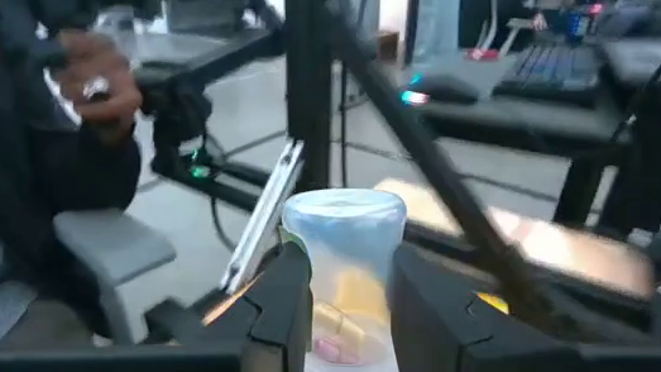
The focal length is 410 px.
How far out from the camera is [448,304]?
7.3 centimetres

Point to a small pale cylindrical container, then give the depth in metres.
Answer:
[343,233], 0.107 metres

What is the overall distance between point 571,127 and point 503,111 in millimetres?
97

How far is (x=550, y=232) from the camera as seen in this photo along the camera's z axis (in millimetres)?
460

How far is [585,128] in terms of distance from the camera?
601 millimetres

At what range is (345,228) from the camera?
107 millimetres

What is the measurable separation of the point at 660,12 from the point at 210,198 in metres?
0.831

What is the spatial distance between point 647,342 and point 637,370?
349 millimetres

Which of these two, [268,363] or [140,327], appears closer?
[268,363]

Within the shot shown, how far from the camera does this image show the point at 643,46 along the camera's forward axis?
2.320 feet

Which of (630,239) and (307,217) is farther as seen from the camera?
(630,239)

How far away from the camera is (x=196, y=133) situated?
558 millimetres

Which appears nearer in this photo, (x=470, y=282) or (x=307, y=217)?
(x=307, y=217)

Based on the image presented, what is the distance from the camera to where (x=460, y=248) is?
15.81 inches

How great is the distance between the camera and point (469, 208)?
33.0 cm

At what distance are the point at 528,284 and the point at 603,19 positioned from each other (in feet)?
2.312

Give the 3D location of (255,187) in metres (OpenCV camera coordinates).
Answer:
(-0.097, 0.003, 0.532)

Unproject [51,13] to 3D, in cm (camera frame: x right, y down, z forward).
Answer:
(-18.5, -11.5, 26.3)
